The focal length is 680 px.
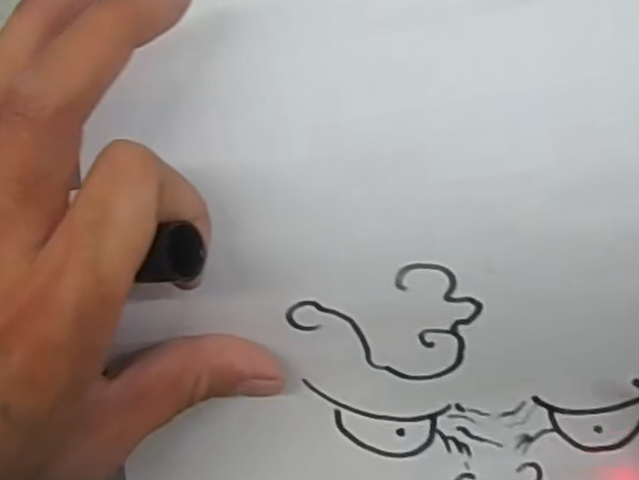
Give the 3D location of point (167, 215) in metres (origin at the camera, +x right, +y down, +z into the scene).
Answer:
(-0.041, -0.006, 0.174)

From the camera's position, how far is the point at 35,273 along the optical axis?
0.523 ft

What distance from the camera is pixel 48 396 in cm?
15.9

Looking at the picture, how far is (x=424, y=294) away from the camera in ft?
0.755

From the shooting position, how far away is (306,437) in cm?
24.4

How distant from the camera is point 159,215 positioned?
0.563 feet

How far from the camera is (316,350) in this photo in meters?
0.234

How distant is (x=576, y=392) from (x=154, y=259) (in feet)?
0.494

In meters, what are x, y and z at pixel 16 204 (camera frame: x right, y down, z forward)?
(-0.076, -0.009, 0.158)

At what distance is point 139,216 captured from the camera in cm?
16.7

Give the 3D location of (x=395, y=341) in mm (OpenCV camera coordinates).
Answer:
(22, 32, 236)

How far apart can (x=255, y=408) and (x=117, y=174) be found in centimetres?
10.7

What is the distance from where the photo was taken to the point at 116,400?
19.4 centimetres

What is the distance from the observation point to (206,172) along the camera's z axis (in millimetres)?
215
